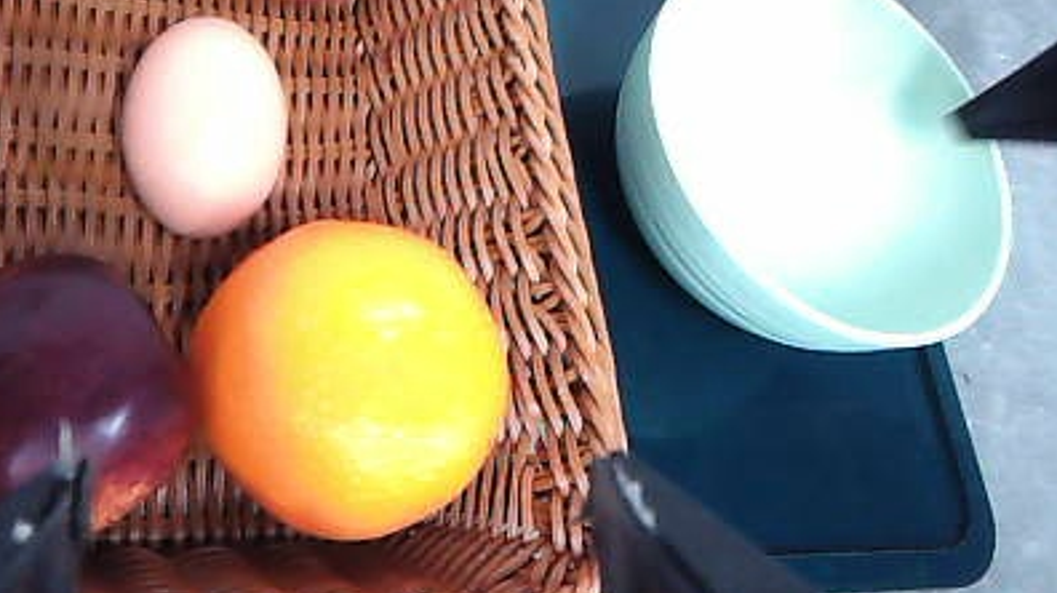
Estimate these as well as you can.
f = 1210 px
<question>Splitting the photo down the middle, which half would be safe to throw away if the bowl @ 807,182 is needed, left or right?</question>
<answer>left</answer>
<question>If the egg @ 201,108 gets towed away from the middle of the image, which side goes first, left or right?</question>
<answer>left</answer>
